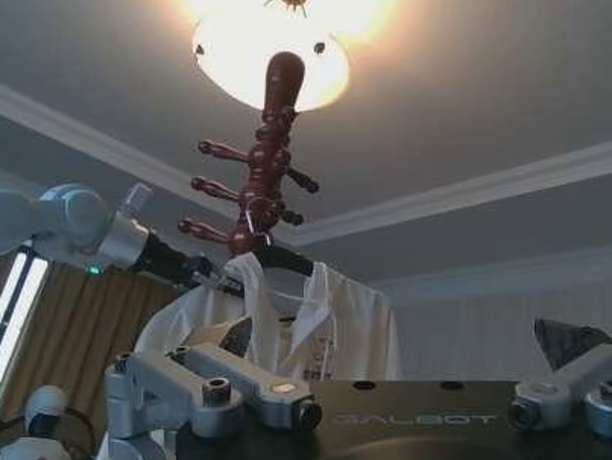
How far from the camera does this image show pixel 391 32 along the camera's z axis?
7.883ft

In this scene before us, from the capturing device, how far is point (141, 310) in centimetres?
556.0

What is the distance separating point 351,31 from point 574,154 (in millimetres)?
1399

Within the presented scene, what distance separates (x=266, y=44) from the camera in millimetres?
1966

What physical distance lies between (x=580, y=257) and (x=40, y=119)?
138.15 inches

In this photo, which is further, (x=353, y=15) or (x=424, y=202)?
(x=424, y=202)

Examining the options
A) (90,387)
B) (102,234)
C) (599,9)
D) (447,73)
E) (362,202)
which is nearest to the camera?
(102,234)

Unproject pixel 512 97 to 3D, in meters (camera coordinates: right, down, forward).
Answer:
(0.961, -0.613, 2.650)

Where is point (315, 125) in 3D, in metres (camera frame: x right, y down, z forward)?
(0.056, -0.571, 3.222)

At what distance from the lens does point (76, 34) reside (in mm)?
2855

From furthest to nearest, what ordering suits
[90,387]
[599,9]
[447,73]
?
[90,387], [447,73], [599,9]

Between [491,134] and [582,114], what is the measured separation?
466 millimetres

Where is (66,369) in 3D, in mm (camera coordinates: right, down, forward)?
(-1941, 1134, 5129)

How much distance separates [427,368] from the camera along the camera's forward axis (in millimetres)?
4564

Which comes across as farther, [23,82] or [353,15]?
[23,82]

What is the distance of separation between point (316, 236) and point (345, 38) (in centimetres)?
217.5

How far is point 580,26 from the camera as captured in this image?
215.6 centimetres

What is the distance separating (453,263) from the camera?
4.448m

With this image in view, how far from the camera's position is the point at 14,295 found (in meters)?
5.004

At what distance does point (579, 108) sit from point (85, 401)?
447.0 cm

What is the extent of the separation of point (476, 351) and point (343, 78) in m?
2.858

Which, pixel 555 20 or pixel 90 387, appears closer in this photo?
pixel 555 20

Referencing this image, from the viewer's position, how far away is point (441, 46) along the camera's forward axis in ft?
7.945
